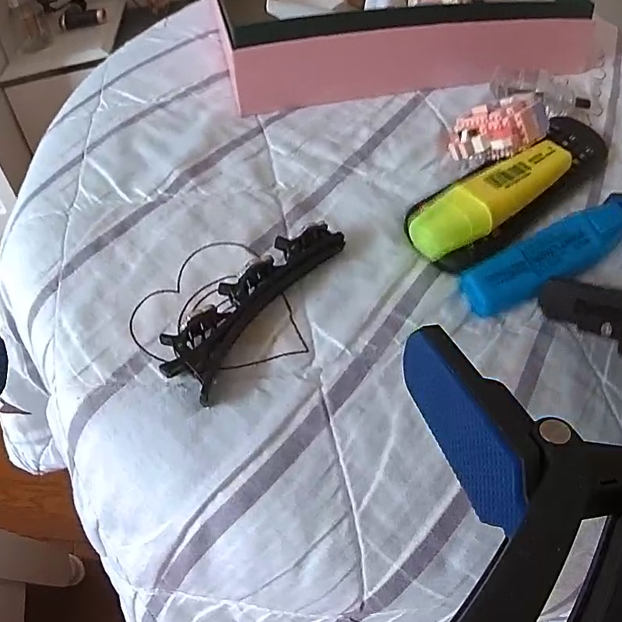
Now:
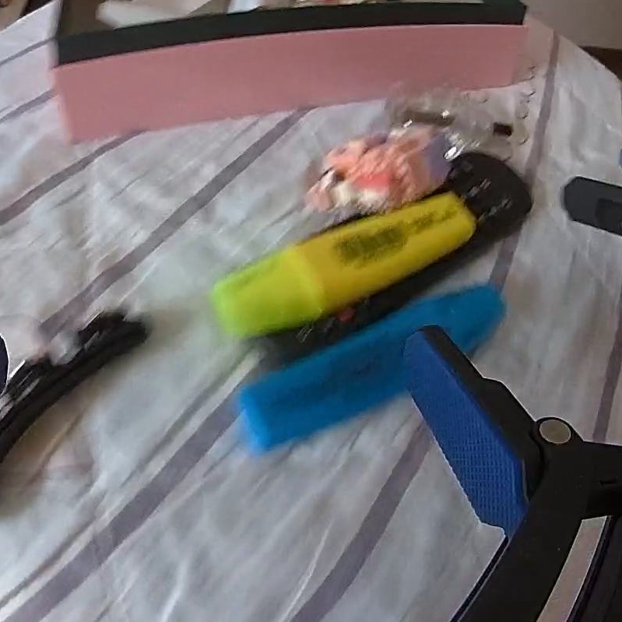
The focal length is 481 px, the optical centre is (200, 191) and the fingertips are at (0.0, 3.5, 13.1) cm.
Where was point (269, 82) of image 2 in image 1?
[398, 67]
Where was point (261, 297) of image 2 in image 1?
[446, 211]
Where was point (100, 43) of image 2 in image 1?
[266, 32]
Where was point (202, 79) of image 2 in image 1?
[346, 64]
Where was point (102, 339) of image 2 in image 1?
[310, 249]
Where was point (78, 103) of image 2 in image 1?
[246, 83]
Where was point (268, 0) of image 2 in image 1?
[393, 1]
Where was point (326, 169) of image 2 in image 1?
[460, 129]
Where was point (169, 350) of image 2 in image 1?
[359, 258]
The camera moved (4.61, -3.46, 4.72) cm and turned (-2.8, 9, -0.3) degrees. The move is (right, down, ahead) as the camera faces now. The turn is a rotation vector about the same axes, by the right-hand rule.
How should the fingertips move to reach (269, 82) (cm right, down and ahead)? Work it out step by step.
Match in image 1: (398, 67)
Lens distortion: too large to triangulate
Depth ≈ 23.7 cm
Right of the camera ≈ 3.5 cm
Down from the camera ≈ -5.5 cm
From the fingertips = (right, down, depth) - fingertips = (3.5, -5.5, 23.7) - (0.0, 3.5, 13.1) = (3.5, -9.0, 10.6) cm
Between the fingers? no
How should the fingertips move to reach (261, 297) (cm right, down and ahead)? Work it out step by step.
Match in image 1: (446, 211)
Lens distortion: large, but it mostly cancels out here
With the camera's turn undone = (446, 211) rotated by (2.8, -9, 0.3) degrees = (357, 188)
Disparity in y = 188 - 297 = -109 px
Pixels from centre = 188 - 191 = -3 px
Depth = (focal length · move down - pixels from centre · move ahead) / disparity = (481 · (-3.46) - (-3) · 4.72) / (-109) = (-1664.26 - (-14.16)) / (-109) = -1650.1 / (-109) = 15.1 cm
Right of the camera = (x - centre x) · depth / focal length = (261 - 200) · 15.1 / 481 = 1.9 cm
Down from the camera = (y - centre y) · depth / focal length = (297 - 191) · 15.1 / 481 = 3.3 cm
From the fingertips = (right, down, depth) - fingertips = (1.9, 3.3, 15.1) - (0.0, 3.5, 13.1) = (1.9, -0.2, 2.0) cm
Between the fingers? no
